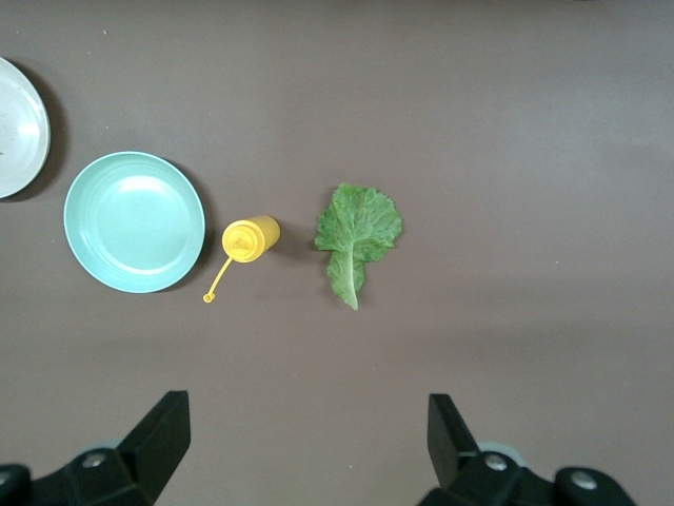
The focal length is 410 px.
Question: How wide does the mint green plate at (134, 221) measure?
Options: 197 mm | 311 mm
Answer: 197 mm

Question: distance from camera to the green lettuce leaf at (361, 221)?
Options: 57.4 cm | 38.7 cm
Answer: 57.4 cm

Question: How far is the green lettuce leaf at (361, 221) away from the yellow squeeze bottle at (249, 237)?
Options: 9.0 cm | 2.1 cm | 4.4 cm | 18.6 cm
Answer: 18.6 cm

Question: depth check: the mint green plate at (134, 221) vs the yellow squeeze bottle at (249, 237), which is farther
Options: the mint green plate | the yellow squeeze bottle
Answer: the mint green plate

